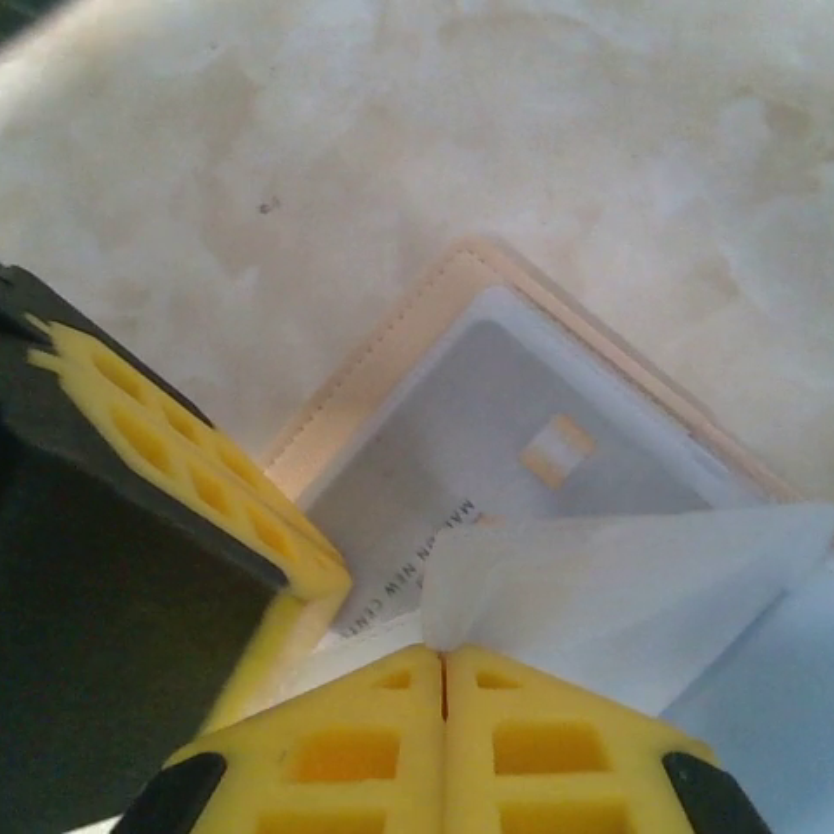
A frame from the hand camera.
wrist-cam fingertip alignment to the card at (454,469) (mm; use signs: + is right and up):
[+3, +6]
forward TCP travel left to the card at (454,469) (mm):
47
